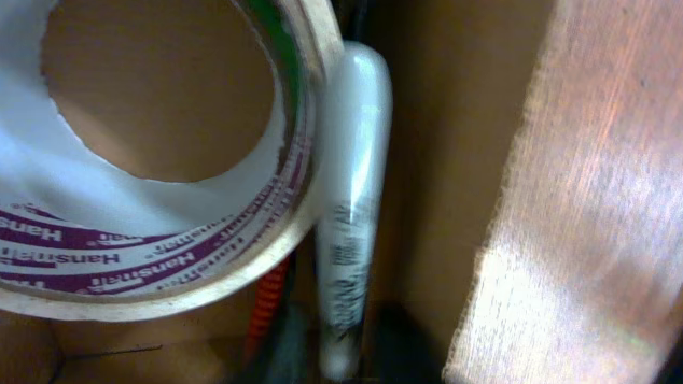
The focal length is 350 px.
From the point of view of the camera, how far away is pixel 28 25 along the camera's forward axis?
0.111 metres

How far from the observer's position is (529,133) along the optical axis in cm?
16.8

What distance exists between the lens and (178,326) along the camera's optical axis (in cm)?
17.8

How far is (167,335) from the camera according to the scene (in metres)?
0.180

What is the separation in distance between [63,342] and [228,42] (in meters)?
0.168

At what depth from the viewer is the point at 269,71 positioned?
131 mm

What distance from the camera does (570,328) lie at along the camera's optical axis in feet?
0.813

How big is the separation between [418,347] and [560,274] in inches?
7.82

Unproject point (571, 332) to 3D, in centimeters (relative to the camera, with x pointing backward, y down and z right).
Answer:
(-25.1, 10.3, 16.7)

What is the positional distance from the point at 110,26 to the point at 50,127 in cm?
4.3

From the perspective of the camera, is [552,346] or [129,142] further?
[552,346]

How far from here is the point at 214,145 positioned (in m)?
0.139

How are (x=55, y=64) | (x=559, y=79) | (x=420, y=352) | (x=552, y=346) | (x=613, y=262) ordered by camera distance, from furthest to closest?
1. (x=552, y=346)
2. (x=613, y=262)
3. (x=559, y=79)
4. (x=55, y=64)
5. (x=420, y=352)

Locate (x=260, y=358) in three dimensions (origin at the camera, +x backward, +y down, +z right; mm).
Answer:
(-62, 30, -15)

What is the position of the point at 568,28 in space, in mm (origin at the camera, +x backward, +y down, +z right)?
(-149, -70, 97)

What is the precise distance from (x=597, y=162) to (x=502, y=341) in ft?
0.436

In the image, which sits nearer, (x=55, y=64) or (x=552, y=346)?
(x=55, y=64)

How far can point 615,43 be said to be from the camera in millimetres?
156

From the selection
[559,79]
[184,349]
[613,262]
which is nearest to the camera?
[559,79]

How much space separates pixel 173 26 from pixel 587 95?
181mm

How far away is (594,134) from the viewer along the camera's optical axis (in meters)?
0.176

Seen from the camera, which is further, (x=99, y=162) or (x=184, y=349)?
(x=184, y=349)

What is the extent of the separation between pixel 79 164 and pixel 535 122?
0.196 m
